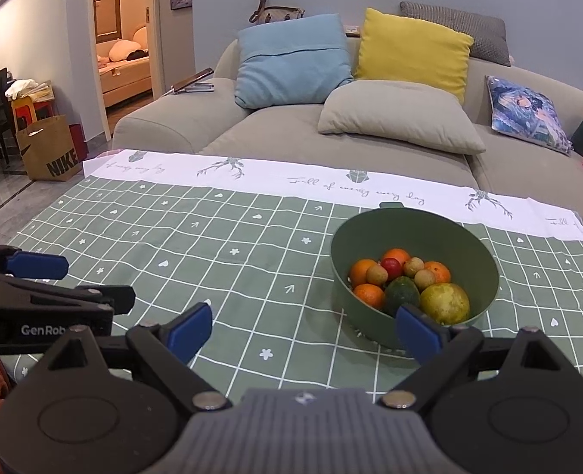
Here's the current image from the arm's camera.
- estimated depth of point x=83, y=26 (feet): 5.1
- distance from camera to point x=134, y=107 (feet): 9.9
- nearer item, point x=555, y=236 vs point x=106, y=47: point x=555, y=236
